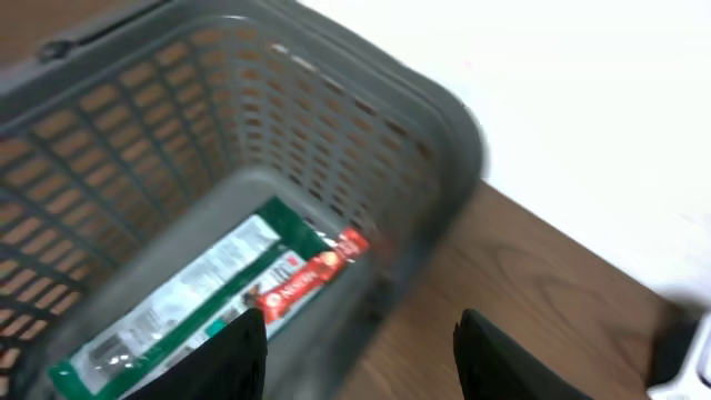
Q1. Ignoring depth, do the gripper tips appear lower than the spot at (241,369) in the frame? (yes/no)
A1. No.

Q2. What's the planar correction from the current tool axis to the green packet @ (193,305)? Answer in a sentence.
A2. The alignment correction needed for the green packet @ (193,305) in the tool frame is 182 millimetres to the left and 207 millimetres down.

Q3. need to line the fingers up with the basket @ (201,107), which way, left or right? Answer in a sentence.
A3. With the gripper as reference, the basket sits to the left.

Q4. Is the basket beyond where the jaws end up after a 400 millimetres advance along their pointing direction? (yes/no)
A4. No.

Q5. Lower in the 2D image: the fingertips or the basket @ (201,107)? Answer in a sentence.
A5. The fingertips are lower in the 2D image.

